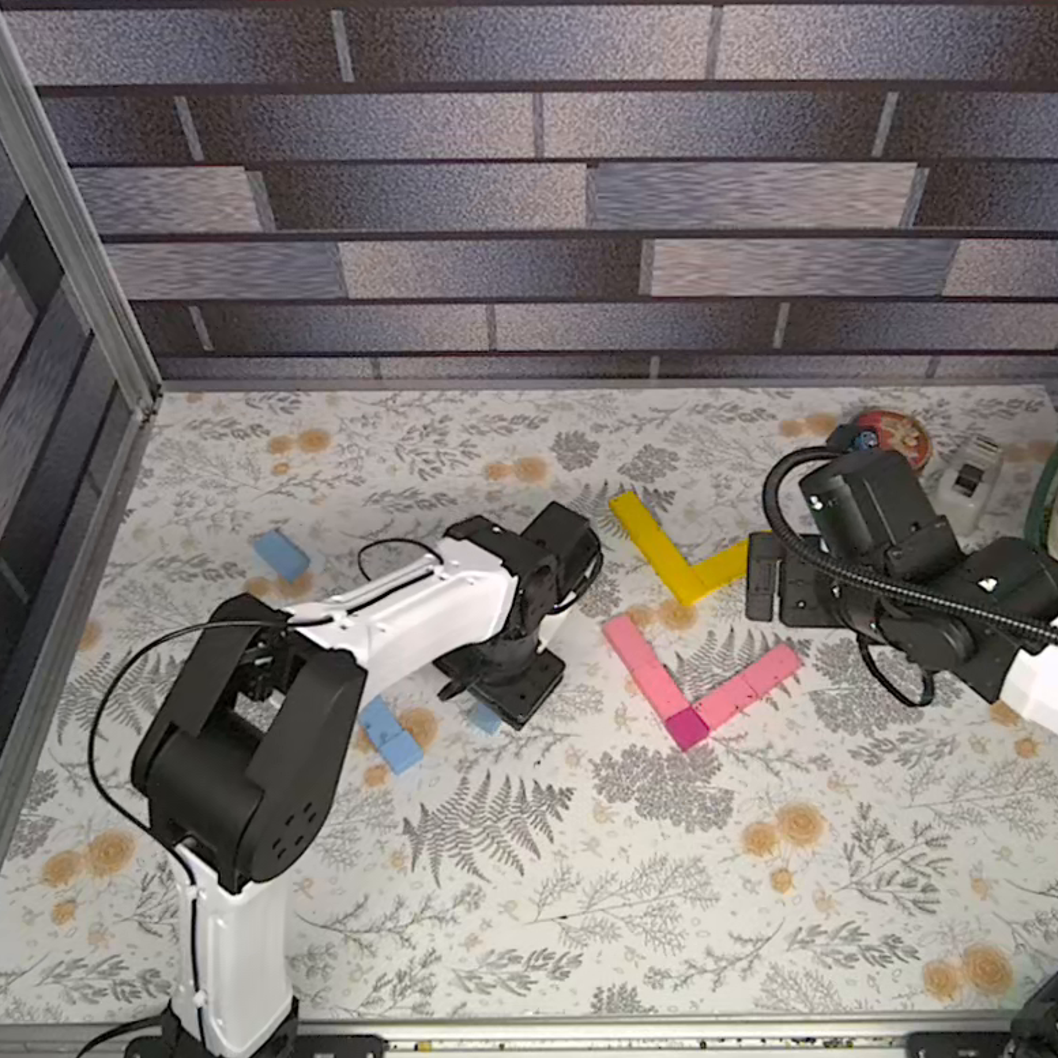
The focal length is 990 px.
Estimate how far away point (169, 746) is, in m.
0.524
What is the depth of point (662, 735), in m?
0.943
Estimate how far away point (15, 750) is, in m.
0.988
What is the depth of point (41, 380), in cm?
105.2
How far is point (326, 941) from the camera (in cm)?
82.6
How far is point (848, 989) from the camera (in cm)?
80.4
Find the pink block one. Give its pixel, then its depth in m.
(767, 673), 0.983 m
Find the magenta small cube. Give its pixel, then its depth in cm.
(688, 726), 94.3 cm
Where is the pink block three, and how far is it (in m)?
(658, 681), 0.972 m
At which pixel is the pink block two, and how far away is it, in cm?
(727, 700), 95.9 cm
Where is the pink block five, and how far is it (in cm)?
(632, 647), 100.2 cm
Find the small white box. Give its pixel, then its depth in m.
(964, 482), 1.087 m
